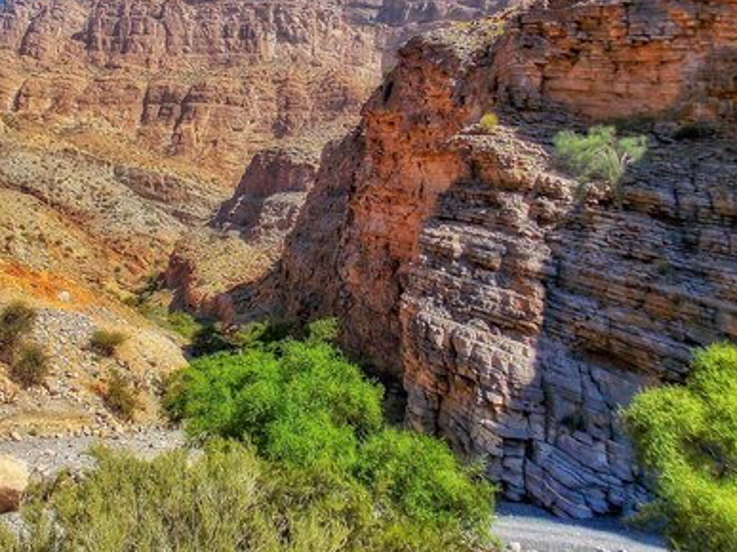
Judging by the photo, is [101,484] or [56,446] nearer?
[101,484]

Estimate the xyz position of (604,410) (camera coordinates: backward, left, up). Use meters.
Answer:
(-13.47, -5.07, -2.94)

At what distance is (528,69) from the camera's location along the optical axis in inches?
778

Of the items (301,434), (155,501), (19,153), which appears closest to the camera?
(155,501)

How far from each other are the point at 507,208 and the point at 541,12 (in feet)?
25.1

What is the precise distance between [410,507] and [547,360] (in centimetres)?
698

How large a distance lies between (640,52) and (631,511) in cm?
1332

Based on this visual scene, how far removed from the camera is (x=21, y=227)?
3427 centimetres

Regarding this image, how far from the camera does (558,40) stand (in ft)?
63.2

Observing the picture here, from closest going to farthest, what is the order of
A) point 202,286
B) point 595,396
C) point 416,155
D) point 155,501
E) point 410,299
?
point 155,501
point 595,396
point 410,299
point 416,155
point 202,286

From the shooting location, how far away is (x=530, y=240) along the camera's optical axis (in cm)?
1647

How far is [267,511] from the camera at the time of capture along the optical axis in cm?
712

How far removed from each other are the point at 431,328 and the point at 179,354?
41.9ft

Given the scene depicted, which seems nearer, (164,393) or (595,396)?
(595,396)

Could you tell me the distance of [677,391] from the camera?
697 cm

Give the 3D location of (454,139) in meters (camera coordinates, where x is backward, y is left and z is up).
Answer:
(-19.79, -2.77, 4.63)

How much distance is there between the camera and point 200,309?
39.9 meters

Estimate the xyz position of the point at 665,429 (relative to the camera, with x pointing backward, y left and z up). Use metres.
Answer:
(-6.50, -3.04, -1.60)

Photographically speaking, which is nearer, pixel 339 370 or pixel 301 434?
pixel 301 434

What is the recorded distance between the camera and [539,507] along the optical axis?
12470 millimetres

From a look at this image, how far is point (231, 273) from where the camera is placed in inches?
1765

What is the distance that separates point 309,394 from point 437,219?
8.55m

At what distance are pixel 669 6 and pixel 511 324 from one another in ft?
35.0
